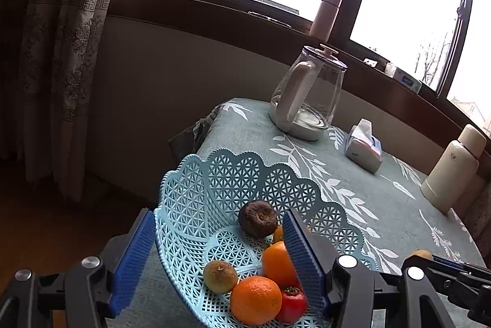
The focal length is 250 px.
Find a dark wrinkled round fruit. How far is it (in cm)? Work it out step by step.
Location: (256, 218)
Edge pixels: (249, 202), (267, 236)
Apparent size = √((267 − 249)² + (236 − 202)²) = 38 px
True size ≈ 3.9 cm
Depth = focal length × true size / apparent size = 250 × 3.9 / 38 = 25.7 cm
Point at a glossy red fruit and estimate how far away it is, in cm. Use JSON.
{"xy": [294, 302], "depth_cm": 16.2}
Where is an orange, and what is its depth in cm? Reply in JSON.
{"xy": [256, 298], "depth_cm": 14.8}
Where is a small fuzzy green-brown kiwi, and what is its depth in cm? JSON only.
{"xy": [220, 277], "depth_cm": 16.8}
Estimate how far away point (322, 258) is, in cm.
7.9
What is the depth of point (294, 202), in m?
0.276
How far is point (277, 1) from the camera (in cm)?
77.4
